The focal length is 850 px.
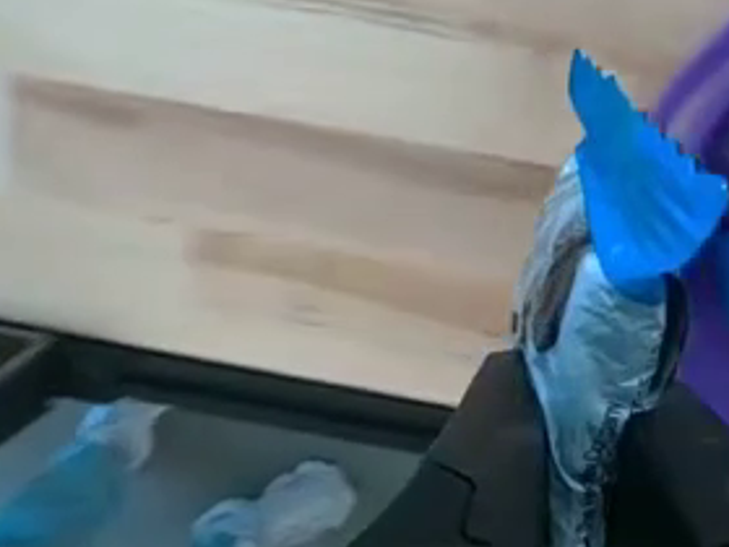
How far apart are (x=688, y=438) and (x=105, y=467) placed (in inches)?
12.23

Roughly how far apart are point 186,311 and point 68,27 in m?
0.109

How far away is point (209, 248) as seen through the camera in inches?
12.76

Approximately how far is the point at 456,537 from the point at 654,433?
0.026 meters

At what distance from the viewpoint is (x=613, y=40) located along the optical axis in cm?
26.7

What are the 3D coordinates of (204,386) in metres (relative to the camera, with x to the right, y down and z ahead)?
(-0.059, 0.043, 0.339)

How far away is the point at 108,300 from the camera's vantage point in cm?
34.1

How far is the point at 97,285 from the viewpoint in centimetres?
34.0

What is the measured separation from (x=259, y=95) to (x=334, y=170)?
1.44 inches

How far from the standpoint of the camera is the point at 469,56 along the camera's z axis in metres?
0.281

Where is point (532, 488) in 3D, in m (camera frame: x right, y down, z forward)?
(0.014, 0.018, 0.069)

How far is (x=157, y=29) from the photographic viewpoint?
30.5 cm

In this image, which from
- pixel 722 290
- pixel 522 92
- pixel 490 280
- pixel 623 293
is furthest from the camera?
pixel 490 280

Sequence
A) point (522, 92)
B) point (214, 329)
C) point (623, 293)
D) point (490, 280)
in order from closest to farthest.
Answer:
point (623, 293), point (522, 92), point (490, 280), point (214, 329)

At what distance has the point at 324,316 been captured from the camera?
0.321m

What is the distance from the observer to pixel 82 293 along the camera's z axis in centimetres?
34.2

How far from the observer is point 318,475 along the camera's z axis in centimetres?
33.4

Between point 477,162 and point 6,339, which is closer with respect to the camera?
point 477,162

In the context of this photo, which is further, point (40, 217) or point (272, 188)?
point (40, 217)

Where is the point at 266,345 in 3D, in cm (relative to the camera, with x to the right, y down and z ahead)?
(-3.5, 2.7, 33.0)

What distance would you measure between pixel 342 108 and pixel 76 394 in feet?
0.507

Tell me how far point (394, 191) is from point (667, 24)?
0.357 ft

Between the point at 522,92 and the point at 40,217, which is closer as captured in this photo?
the point at 522,92
